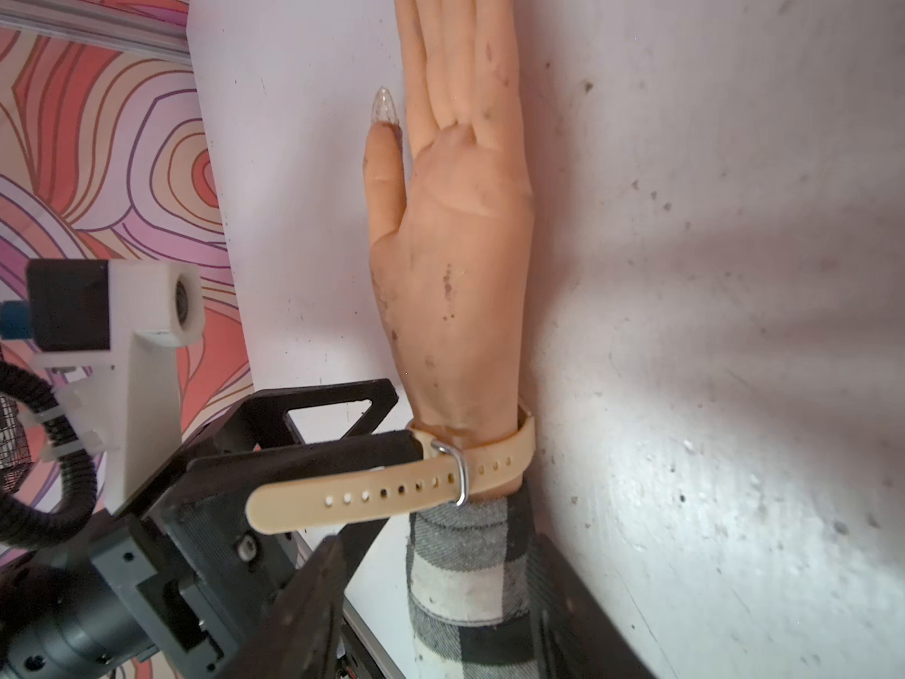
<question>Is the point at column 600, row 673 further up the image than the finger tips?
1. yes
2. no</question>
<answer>2</answer>
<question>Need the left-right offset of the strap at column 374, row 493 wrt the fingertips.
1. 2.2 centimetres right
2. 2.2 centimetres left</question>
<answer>2</answer>
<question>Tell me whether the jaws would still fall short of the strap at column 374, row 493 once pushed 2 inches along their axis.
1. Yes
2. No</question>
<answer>2</answer>
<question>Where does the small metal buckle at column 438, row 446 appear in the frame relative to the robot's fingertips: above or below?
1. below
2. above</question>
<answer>2</answer>
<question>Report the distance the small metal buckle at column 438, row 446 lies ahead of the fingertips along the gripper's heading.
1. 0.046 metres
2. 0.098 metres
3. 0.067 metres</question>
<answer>1</answer>
